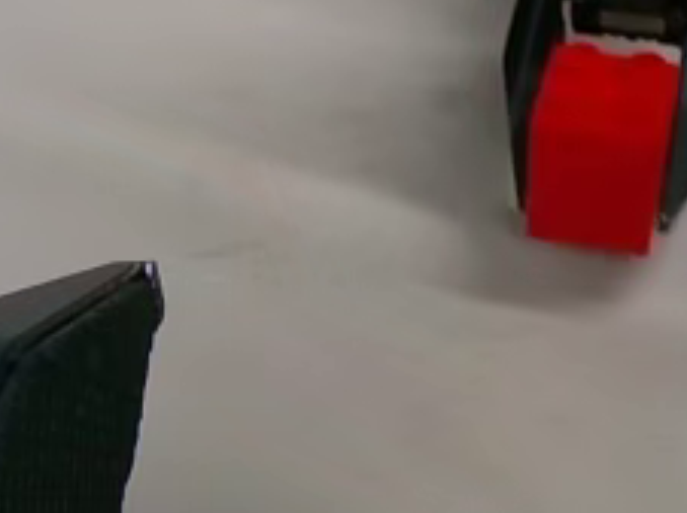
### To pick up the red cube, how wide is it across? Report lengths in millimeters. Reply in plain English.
The real-world width of the red cube is close to 31 mm.

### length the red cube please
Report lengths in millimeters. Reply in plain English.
The length of the red cube is about 48 mm.

